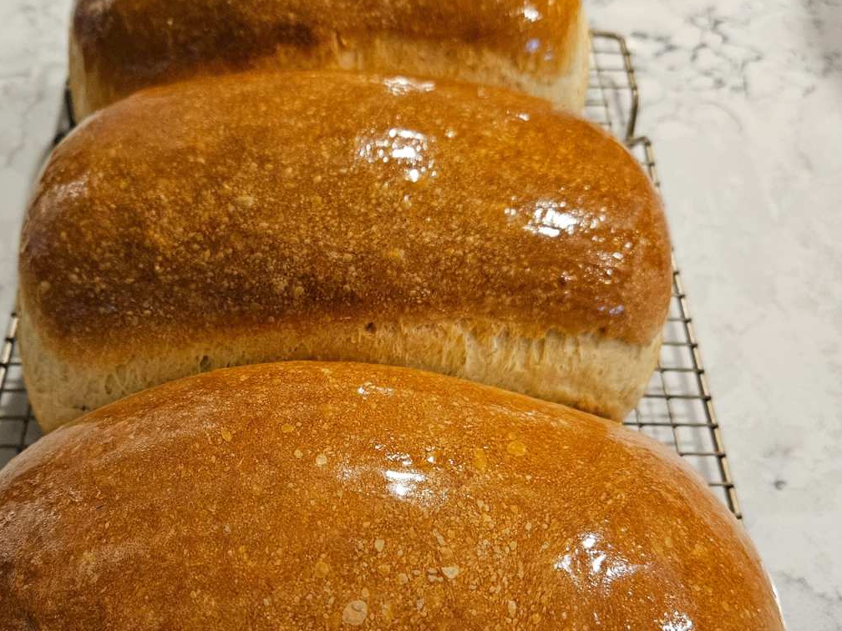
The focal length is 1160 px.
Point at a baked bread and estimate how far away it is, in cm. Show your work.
Location: (339, 243)
Opposite edges: (23, 238), (665, 243)
Span in the image = sqrt((665 - 23)^2 + (243 - 238)^2) = 642 px
Actual span: about 22.5 cm
Depth = focal length * actual span / span in the image = 1160 * 22.5 / 642 = 40.7 cm
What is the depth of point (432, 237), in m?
0.401
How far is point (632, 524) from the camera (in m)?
0.362
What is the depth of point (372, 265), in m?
0.400
